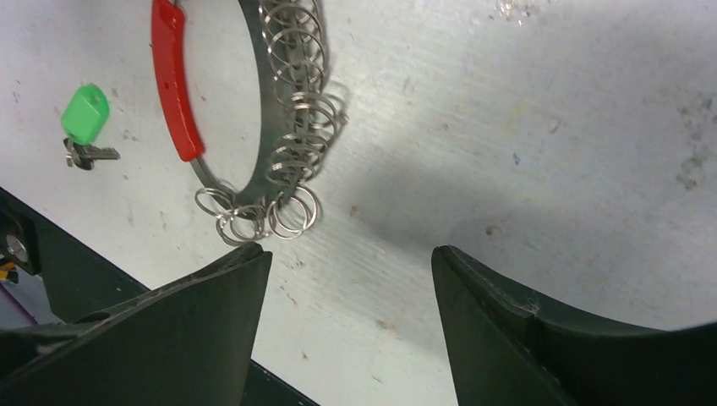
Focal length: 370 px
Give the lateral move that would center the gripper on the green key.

left by 16.7 centimetres

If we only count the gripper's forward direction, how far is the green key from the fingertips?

10.8 centimetres

